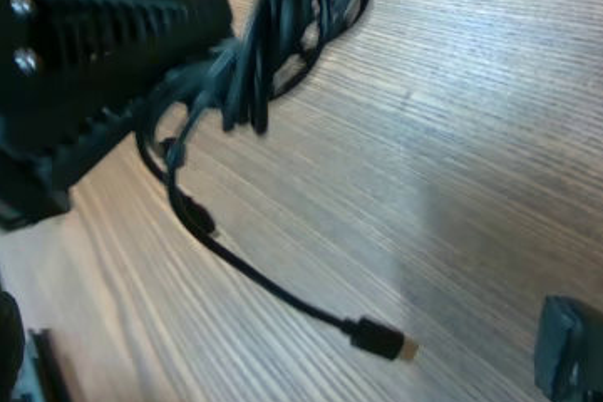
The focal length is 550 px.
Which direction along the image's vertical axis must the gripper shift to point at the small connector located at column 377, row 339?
Down
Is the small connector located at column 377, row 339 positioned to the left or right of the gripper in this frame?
Right
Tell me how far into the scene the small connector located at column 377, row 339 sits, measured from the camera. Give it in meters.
0.262 m
